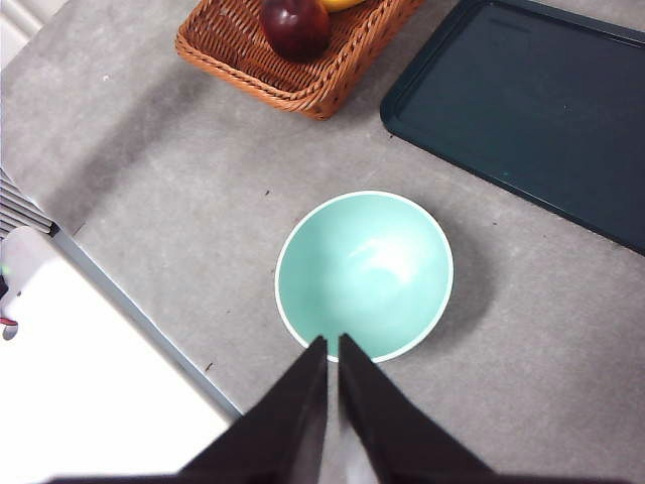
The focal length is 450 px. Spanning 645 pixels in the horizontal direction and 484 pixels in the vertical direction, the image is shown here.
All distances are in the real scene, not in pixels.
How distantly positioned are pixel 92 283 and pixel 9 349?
0.334ft

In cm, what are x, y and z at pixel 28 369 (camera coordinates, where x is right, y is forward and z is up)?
(-27.8, 42.0, -11.9)

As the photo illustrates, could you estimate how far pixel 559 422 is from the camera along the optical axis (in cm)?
28.0

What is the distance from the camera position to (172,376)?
37.5 cm

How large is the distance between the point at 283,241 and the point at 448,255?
0.154 m

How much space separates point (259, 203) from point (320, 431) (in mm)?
326

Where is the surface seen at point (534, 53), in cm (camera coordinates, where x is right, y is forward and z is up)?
(16.9, 37.8, 15.5)

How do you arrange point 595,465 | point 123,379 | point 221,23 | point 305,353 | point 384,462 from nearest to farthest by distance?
point 384,462
point 305,353
point 595,465
point 123,379
point 221,23

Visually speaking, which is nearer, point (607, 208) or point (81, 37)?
point (607, 208)

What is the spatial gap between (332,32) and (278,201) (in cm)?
18.1

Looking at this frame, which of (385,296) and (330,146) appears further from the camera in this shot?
(330,146)

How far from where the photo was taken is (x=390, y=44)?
0.434 metres

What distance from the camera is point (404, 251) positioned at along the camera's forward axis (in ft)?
1.124

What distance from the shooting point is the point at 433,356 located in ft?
1.043

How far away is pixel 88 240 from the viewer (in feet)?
1.500

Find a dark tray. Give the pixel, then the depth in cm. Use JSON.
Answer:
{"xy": [524, 111], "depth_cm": 36.1}

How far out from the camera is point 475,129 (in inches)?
14.52

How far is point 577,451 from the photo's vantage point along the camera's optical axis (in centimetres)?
27.2
